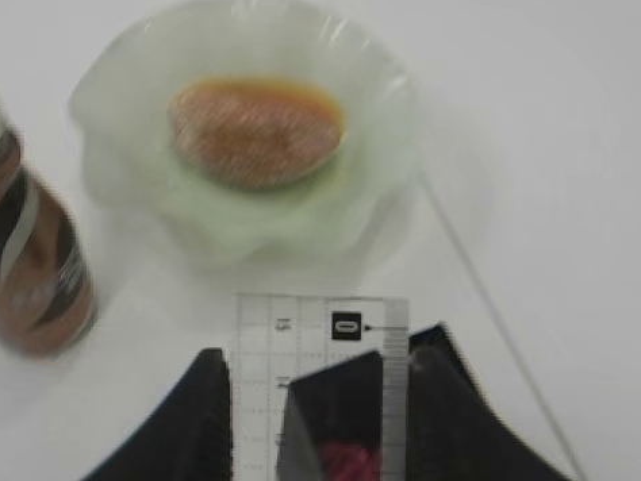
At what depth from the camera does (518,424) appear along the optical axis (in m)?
0.38

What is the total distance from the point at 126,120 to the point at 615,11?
434 millimetres

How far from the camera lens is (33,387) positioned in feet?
1.19

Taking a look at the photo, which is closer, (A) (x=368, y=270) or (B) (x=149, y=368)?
(B) (x=149, y=368)

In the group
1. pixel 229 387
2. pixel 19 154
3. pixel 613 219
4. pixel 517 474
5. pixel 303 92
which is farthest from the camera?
pixel 613 219

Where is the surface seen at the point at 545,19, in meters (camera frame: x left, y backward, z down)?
(-0.195, -0.574, -0.191)

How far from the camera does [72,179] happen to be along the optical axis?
0.44m

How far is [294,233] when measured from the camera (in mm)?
426

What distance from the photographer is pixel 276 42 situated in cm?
48.0

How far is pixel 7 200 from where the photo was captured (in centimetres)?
28.3

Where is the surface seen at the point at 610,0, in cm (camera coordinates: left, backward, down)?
(-26.0, -59.5, -21.5)

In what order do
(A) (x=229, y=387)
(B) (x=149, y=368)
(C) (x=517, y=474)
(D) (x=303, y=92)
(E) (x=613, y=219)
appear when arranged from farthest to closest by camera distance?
(E) (x=613, y=219)
(D) (x=303, y=92)
(B) (x=149, y=368)
(A) (x=229, y=387)
(C) (x=517, y=474)

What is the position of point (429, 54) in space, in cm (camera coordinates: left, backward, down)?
(-8.9, -53.9, -15.2)

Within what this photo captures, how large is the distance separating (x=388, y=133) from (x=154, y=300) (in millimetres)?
185

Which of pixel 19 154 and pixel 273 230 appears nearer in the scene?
pixel 19 154

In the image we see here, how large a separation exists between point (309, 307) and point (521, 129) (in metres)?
0.43

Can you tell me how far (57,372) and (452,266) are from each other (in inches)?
9.63

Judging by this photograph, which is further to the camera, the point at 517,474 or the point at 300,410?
the point at 300,410

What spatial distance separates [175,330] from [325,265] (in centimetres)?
10.1

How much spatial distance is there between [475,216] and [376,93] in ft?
0.36

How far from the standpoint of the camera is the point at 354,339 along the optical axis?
11.7 centimetres

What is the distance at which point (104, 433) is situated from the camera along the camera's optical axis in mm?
352

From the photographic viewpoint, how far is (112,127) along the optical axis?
427mm
